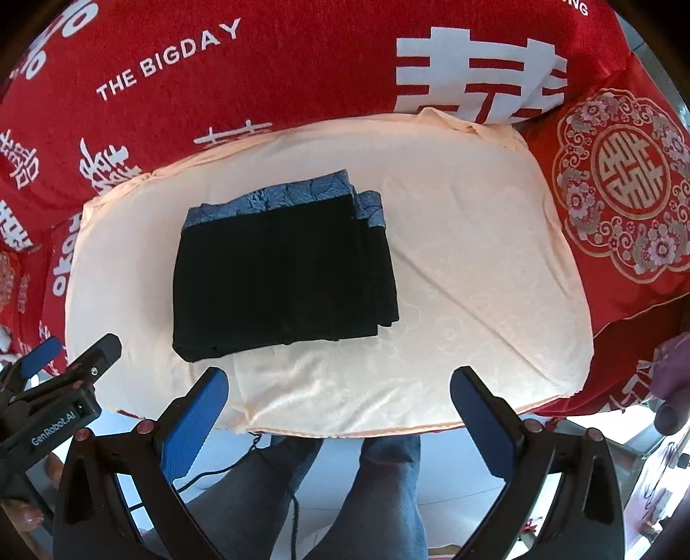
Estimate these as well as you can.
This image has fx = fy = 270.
Question: So how far away from us is the point at [179, 107] in this picture in cm? Leave out the unit.
Answer: 31.7

Question: So how far away from us is the point at [529, 337] in this picture in cm? Leave out the unit.
Answer: 31.5

Question: So how far away from us is the point at [513, 188] in this picture in cm? Leave out the unit.
Answer: 35.8

Question: So how far away from us is the point at [144, 137] in this picture in cm? Leave out the unit.
Answer: 34.8

Question: So how far away from us is the point at [406, 84] in this picture in cm? Leave out the unit.
Answer: 32.3

